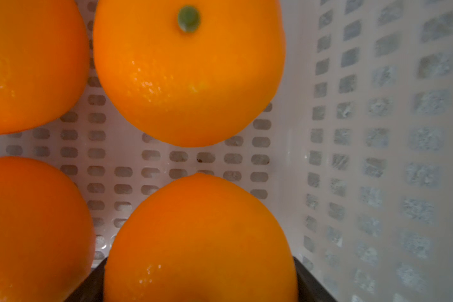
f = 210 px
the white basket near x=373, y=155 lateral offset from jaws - right: 6.7 cm
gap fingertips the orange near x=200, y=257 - 3.5 cm
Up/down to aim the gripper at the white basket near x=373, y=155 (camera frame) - up
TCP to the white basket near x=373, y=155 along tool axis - 0.9 cm
